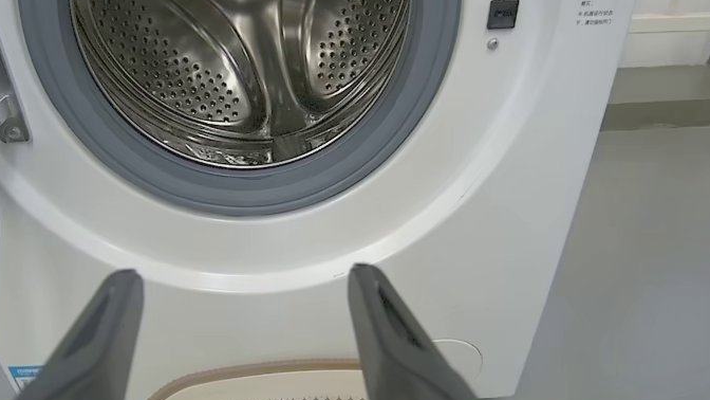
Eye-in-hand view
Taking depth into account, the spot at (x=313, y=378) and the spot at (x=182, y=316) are 0.145 m apart.
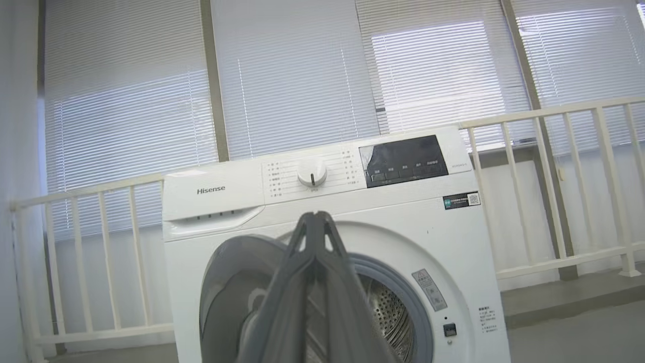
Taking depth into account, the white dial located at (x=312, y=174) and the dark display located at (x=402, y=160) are 0.166 m apart.
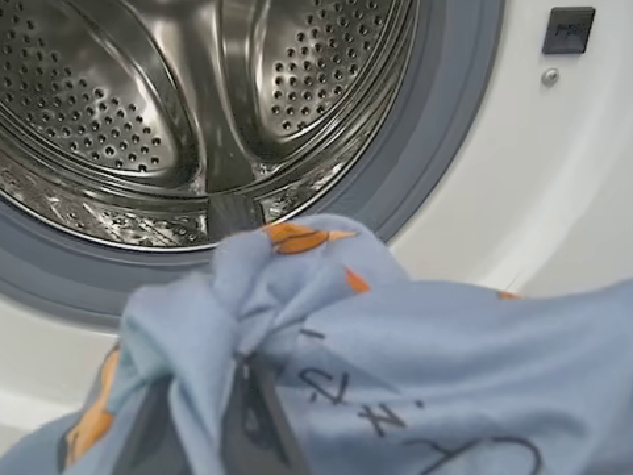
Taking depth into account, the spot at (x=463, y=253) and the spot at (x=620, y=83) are 0.114 m apart.
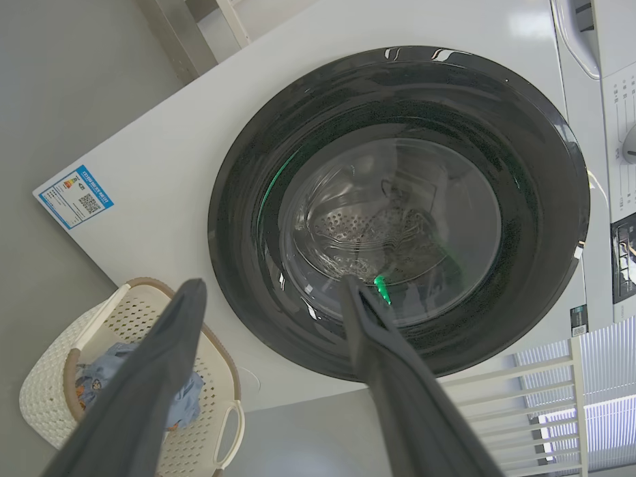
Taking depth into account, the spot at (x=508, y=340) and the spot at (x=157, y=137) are 0.540 m apart.
